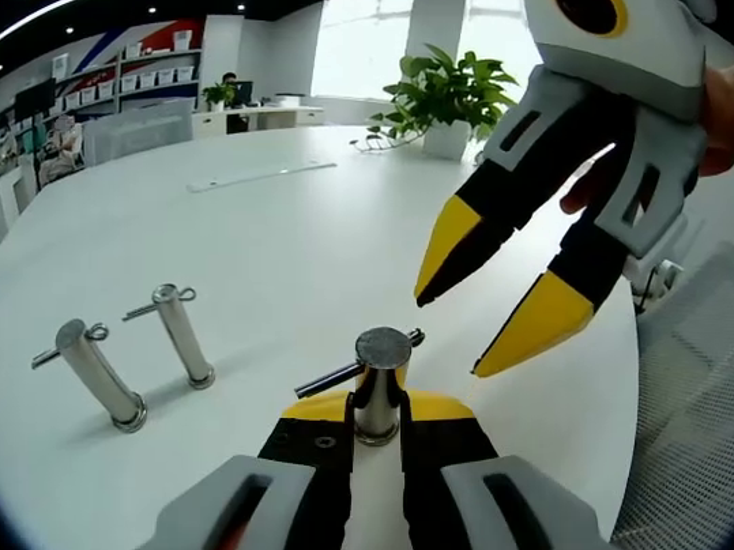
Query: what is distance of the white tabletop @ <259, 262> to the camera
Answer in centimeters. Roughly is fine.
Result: Roughly 24 cm.
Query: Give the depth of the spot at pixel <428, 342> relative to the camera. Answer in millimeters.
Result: The spot at pixel <428, 342> sits about 189 mm away.
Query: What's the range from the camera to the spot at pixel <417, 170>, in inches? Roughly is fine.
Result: It's about 24 in away.
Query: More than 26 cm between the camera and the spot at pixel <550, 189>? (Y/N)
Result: N.
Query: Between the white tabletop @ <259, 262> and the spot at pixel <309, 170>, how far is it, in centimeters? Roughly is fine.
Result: They're about 32 cm apart.
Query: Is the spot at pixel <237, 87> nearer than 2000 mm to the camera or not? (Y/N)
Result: N.
